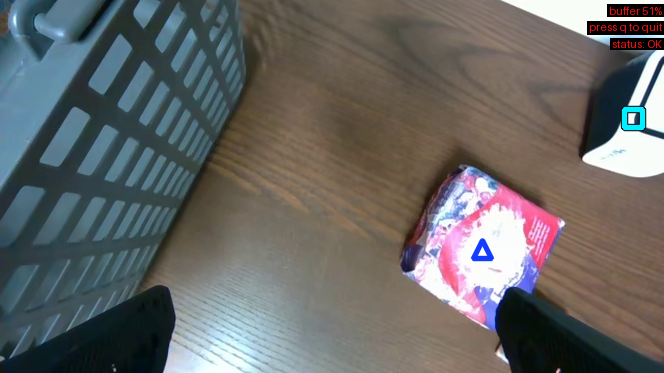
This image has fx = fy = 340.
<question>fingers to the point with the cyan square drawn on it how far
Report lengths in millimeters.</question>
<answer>approximately 422 mm</answer>
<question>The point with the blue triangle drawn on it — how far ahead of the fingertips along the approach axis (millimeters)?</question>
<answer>approximately 192 mm</answer>
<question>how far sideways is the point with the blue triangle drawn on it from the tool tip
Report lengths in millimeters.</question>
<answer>right by 143 mm</answer>
